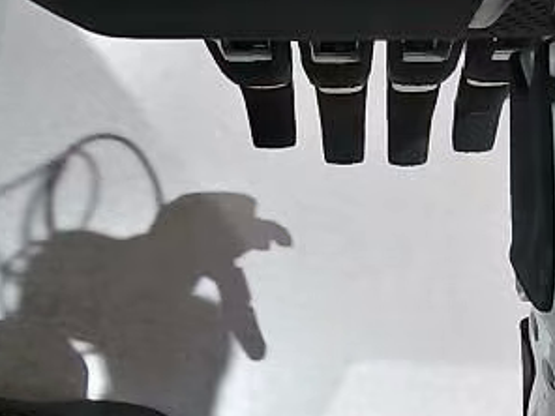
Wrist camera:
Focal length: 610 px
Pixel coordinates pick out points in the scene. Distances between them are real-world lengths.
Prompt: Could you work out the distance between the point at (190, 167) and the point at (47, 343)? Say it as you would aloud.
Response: Sixteen centimetres

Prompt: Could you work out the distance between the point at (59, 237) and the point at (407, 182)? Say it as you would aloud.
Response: Twenty-nine centimetres

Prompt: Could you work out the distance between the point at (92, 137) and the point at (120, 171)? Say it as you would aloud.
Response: Three centimetres

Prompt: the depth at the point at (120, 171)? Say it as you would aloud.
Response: Fifty centimetres

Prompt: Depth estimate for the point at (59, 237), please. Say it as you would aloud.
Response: Forty-eight centimetres

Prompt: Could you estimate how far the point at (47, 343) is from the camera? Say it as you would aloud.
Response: Forty-seven centimetres

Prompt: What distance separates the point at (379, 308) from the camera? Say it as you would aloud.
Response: Fifty-two centimetres

